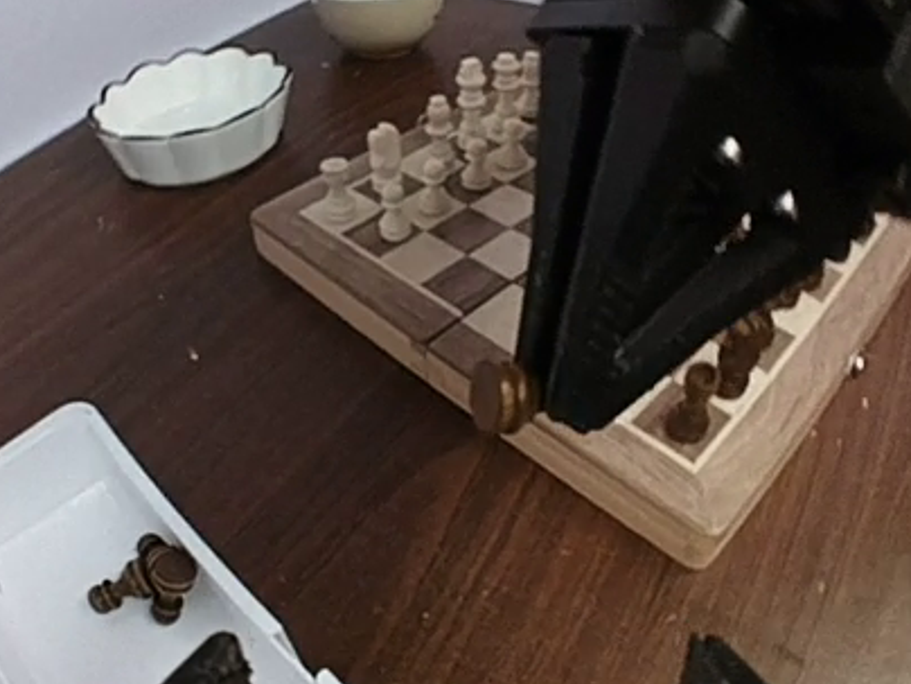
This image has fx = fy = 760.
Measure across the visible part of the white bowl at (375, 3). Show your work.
Physical size ≈ 10.1 cm
Edge pixels: (314, 6), (440, 6)
Size in pixels = 440 - 314 = 126 px
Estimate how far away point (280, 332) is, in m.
0.362
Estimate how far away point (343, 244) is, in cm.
37.3
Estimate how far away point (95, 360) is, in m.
0.348
